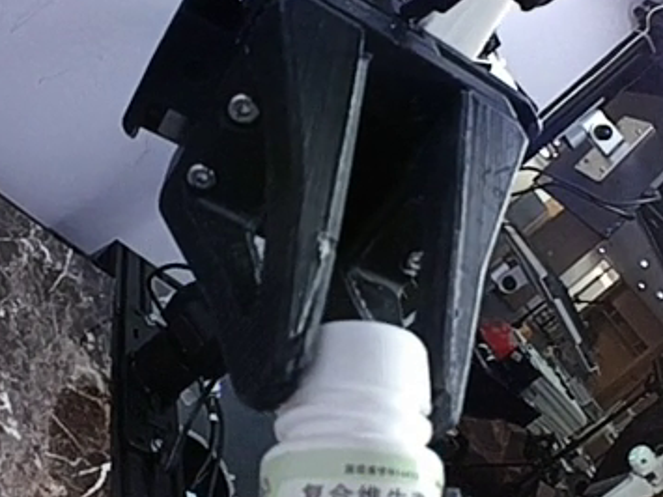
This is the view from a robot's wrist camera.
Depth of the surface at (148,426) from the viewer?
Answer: 587 mm
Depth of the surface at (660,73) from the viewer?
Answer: 784 mm
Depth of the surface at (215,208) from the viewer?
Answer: 149 mm
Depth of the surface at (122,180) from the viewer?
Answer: 741 mm
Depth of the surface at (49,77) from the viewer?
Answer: 646 mm
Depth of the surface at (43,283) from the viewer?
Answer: 612 mm
